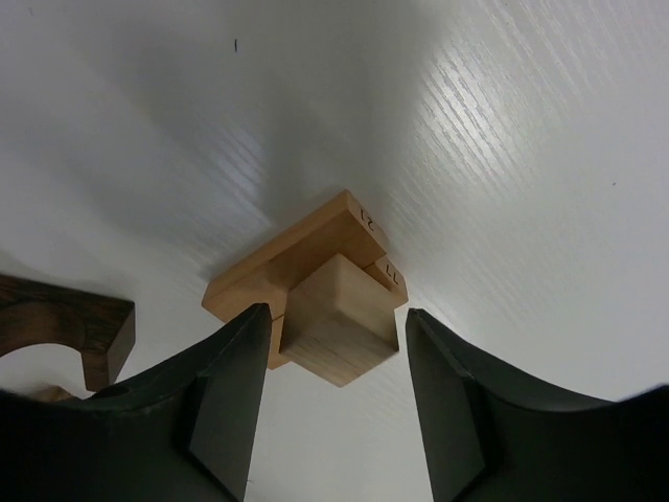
If you cut out the tan cube seen at (x=340, y=329) and the dark brown arch block seen at (x=89, y=323) and pasted them in a row keeping their left-to-right order, which would be leftmost, the tan cube seen at (x=340, y=329) or the dark brown arch block seen at (x=89, y=323)? Answer in JSON.
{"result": "the dark brown arch block"}
To crop away whatever lies beyond the dark brown arch block seen at (x=89, y=323), on the side opposite the tan cube seen at (x=340, y=329), which edge of the image would you trim, right or left? Answer in JSON.
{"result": "left"}
